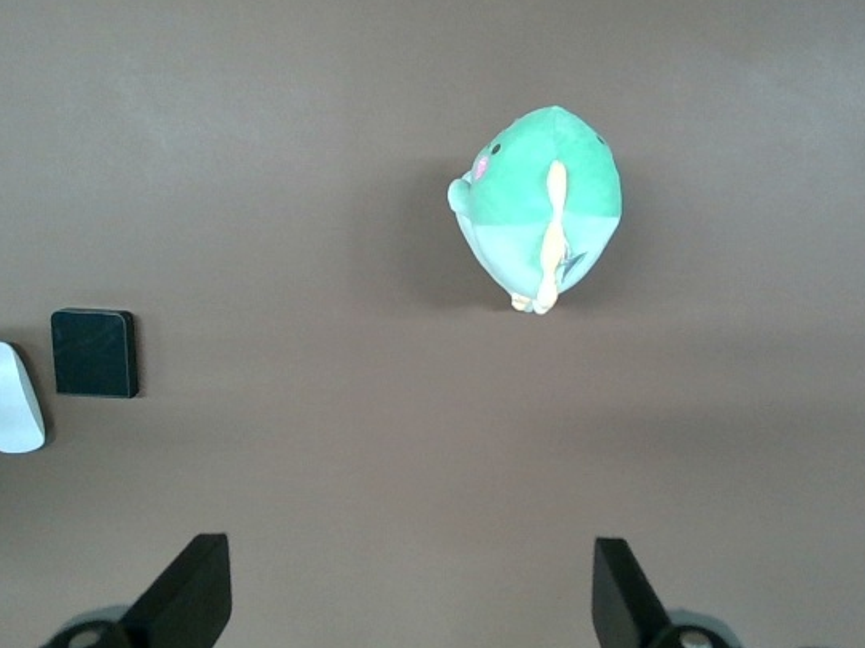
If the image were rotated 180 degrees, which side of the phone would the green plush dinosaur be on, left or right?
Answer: left
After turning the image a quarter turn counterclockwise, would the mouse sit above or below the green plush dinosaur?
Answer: below
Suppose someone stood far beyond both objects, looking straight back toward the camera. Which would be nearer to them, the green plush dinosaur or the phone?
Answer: the phone
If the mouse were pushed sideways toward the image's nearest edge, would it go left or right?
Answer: left
